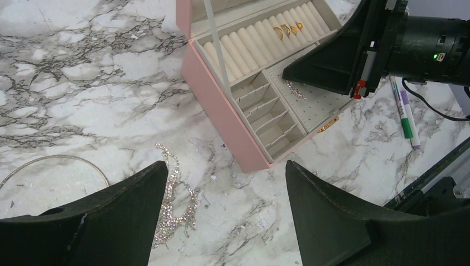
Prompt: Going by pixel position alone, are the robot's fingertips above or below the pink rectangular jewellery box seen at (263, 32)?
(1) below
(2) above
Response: (1) below

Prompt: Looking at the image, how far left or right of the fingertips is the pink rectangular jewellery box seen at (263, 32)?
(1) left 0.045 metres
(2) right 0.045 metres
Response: (2) right 0.045 metres

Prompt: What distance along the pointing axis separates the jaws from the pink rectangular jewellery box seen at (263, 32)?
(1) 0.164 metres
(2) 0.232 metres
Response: (2) 0.232 metres

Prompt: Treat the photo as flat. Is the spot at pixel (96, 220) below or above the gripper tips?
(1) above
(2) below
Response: (2) below

